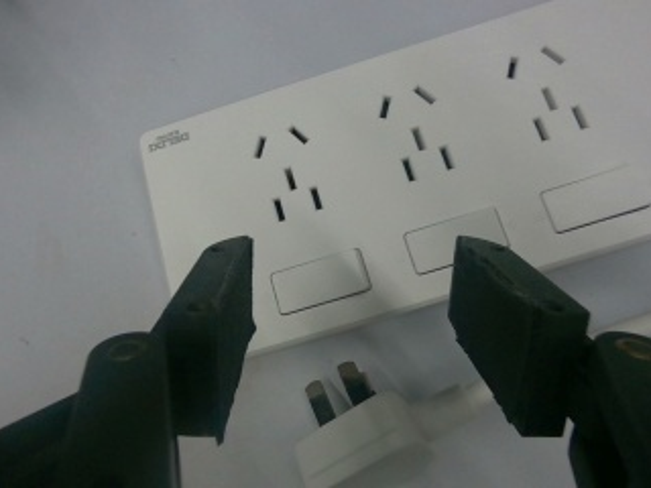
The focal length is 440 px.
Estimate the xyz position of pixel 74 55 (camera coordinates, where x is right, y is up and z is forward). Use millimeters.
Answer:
(-112, 84, 193)

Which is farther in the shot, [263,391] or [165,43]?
[165,43]

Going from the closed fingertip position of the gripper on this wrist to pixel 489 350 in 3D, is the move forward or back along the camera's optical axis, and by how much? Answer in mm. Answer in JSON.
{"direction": "back", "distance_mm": 29}

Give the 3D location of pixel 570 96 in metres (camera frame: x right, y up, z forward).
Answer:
(0.079, 0.048, 0.144)

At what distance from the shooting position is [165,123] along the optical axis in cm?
18.2

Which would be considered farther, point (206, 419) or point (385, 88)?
point (385, 88)

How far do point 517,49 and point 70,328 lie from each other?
190mm

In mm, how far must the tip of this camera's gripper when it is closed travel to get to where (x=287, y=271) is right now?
32

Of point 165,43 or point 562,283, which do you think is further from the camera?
point 165,43

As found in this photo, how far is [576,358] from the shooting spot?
0.231 ft

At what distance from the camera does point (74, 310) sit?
0.548 feet

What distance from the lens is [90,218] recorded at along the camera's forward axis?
175 mm

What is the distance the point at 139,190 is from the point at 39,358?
0.075 meters

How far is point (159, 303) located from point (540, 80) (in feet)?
0.507

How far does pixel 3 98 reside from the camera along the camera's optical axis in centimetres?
19.1

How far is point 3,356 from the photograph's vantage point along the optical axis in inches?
6.53

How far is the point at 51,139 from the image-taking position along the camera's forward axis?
0.184 metres

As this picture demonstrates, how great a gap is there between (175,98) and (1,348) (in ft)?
0.397

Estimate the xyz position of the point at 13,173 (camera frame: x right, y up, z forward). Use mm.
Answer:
(-132, 30, 182)

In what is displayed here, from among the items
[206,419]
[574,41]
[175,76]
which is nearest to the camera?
[206,419]

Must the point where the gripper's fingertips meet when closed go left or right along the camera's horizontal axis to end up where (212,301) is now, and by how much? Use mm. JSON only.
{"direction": "left", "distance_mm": 24}

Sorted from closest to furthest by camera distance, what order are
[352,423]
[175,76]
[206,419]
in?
[206,419]
[352,423]
[175,76]

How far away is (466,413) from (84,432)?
104 mm

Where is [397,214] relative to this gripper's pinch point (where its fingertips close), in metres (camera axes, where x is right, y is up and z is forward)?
(0.017, 0.016, 0.028)

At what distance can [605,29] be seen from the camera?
0.486 ft

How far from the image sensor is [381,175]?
14.4cm

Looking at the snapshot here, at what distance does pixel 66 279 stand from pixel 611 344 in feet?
0.582
